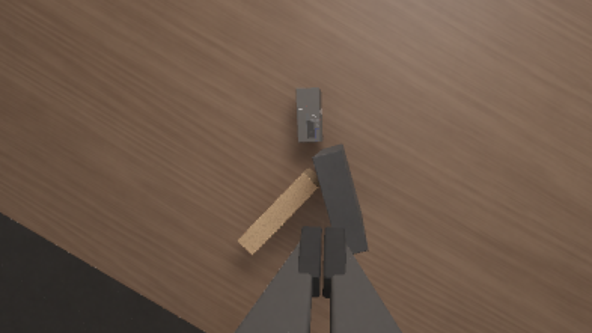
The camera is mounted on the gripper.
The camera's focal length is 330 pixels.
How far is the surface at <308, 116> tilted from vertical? 90°
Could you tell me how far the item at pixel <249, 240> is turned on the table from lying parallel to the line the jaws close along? 48°
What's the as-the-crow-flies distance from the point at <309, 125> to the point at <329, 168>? 12 centimetres
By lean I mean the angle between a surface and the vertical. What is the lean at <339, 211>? 90°
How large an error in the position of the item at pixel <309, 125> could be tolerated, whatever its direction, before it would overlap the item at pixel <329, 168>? 1 centimetre
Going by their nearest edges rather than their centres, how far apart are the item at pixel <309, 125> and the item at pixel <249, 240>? 4 centimetres
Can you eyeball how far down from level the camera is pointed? 79°
